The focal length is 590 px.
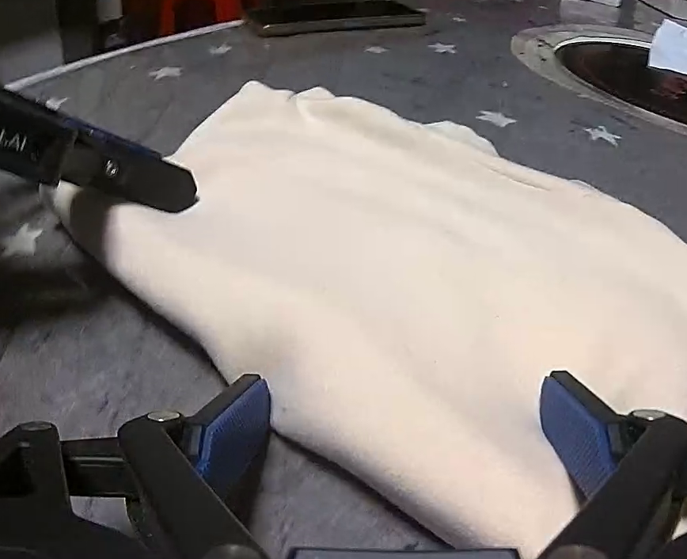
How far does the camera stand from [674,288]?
17.2 centimetres

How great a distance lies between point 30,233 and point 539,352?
0.707 ft

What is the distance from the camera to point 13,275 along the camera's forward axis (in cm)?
21.4

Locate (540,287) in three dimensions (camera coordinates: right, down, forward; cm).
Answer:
(5.8, 0.3, 16.7)

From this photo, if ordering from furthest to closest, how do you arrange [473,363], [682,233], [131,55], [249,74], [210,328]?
1. [131,55]
2. [249,74]
3. [682,233]
4. [210,328]
5. [473,363]

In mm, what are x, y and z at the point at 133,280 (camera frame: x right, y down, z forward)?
(-72, 1, 194)

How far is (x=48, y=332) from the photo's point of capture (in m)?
0.190

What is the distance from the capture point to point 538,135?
1.051 ft

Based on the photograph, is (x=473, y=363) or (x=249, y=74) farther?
(x=249, y=74)

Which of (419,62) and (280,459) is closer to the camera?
(280,459)

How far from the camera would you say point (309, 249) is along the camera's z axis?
19.7 centimetres

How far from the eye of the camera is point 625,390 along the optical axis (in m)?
0.138

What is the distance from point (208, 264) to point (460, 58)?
1.076 ft

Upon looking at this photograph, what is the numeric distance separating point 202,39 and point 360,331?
15.50 inches

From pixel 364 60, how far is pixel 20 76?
1.779 meters

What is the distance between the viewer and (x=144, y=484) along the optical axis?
0.242 ft

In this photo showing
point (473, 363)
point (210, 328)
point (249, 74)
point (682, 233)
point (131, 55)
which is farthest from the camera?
point (131, 55)

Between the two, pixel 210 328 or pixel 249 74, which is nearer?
pixel 210 328

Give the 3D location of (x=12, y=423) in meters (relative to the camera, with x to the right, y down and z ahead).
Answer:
(-0.104, 0.045, 0.159)

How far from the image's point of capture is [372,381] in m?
0.147

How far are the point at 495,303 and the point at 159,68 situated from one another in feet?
1.125

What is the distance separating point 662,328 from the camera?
15.1cm

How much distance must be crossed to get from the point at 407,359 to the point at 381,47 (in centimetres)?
36.7
